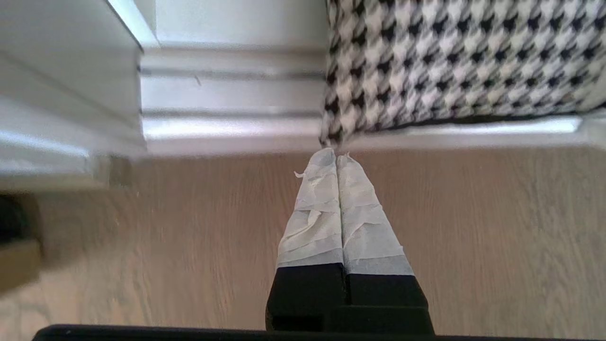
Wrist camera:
Question: Checking: how far is the point at column 536, row 306 from my camera right now?
Answer: 449 millimetres

Question: Checking: how far is the point at column 530, row 306 from my camera right now?
Answer: 447 millimetres

Question: Checking: how far is the point at column 437, row 76 from my camera right now?
Answer: 241 millimetres

